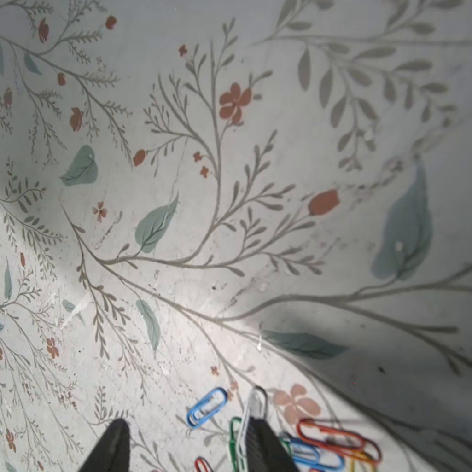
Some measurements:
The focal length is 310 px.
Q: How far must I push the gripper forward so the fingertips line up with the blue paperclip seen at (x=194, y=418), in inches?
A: 1.4 inches
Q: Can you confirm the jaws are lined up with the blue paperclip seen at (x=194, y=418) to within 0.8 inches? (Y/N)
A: N
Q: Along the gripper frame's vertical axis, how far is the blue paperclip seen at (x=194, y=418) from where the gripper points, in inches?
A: 1.4 inches down
